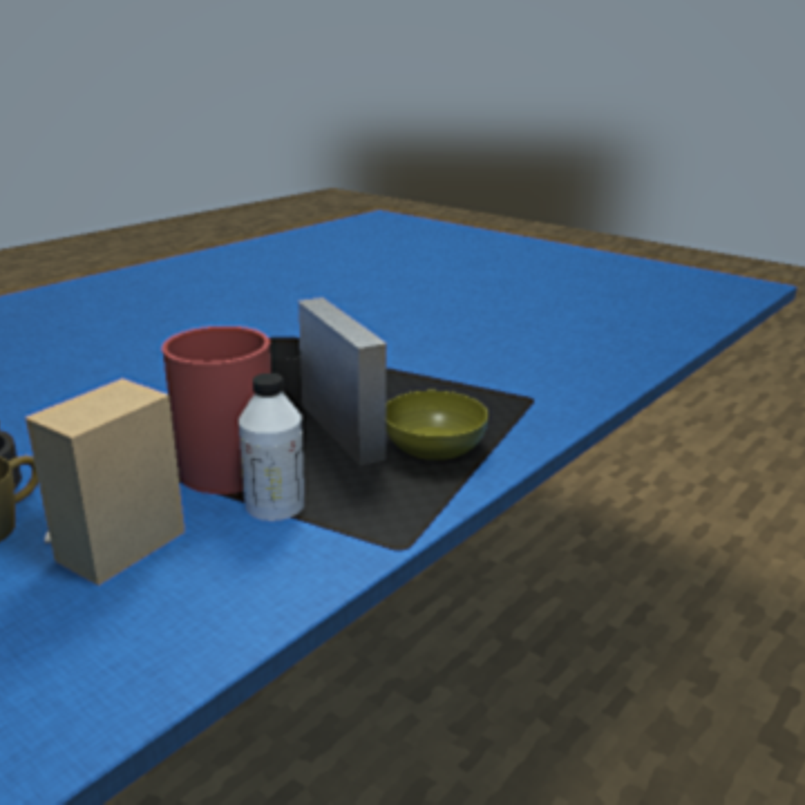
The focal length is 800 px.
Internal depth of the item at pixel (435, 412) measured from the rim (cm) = 4.2
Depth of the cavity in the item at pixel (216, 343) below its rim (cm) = 15.4
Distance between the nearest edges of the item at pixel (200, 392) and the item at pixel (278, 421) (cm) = 1.2
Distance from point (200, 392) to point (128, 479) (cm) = 13.3
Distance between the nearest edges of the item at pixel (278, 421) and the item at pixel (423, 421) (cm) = 13.3
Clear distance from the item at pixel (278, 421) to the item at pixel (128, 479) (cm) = 6.9
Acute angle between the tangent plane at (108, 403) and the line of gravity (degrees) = 90
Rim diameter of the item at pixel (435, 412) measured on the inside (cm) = 12.5
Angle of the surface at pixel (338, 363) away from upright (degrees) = 0
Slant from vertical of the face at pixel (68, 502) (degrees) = 0
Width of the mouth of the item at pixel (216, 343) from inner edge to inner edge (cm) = 10.5
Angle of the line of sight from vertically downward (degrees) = 65
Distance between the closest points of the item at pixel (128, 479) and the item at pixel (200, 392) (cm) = 6.2
